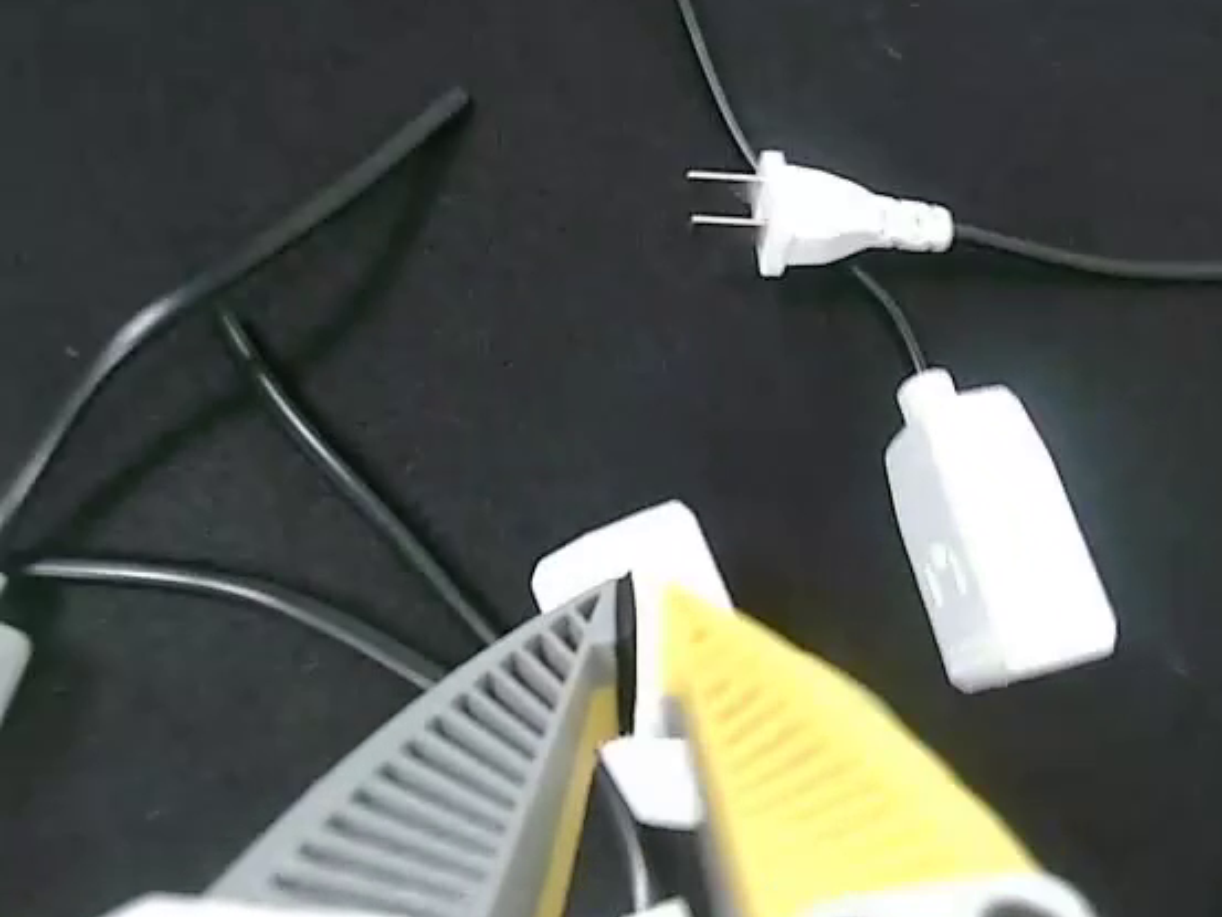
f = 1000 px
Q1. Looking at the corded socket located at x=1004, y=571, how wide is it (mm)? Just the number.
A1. 30

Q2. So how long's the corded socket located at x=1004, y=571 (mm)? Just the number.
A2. 55

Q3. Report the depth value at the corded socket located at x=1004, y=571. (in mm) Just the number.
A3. 166

